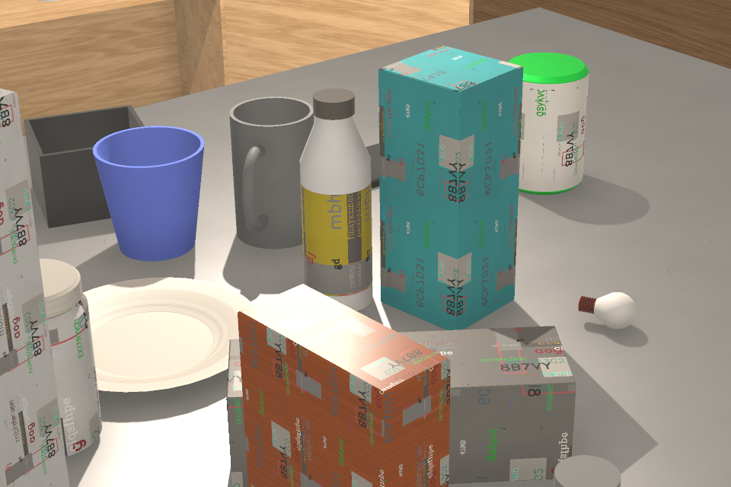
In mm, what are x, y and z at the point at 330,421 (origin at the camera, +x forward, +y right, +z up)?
(632, -16, -82)

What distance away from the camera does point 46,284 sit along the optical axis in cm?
82.9

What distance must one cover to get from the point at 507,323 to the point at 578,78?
269 mm

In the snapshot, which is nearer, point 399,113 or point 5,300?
point 5,300

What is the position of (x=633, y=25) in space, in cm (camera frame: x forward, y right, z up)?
(412.0, 80.2, 65.2)

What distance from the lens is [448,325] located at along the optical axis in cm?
100.4

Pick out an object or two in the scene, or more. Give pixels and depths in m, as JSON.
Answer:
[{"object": "can", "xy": [552, 122], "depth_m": 1.186}, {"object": "bulb", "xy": [611, 309], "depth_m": 0.991}]

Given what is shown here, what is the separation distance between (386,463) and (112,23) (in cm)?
159.1

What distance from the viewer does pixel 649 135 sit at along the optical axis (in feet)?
4.406

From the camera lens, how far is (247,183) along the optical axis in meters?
1.070

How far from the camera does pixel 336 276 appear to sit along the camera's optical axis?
101.8 centimetres

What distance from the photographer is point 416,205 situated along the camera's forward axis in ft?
3.230

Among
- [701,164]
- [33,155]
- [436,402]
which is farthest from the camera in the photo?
[701,164]

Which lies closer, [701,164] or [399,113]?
[399,113]

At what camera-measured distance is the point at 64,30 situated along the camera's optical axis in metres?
2.056

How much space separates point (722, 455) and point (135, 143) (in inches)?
21.37

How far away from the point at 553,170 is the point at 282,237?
0.830 feet

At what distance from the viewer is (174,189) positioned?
1084 millimetres
